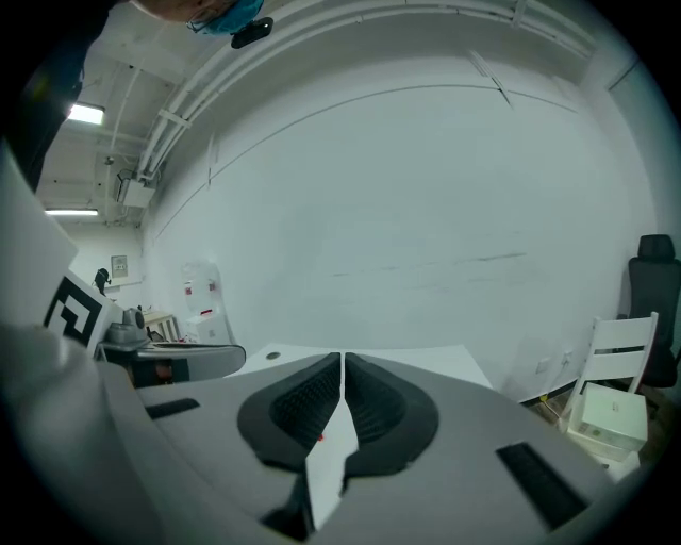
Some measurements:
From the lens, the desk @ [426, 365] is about 18.2 in away.
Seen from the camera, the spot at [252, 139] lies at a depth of 38.4 in.
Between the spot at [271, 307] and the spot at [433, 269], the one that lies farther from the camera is the spot at [271, 307].
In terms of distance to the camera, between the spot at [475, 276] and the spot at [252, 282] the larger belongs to the spot at [252, 282].
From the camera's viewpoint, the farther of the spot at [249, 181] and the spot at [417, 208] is the spot at [249, 181].
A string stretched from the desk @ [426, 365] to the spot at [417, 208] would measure 26.4 in.
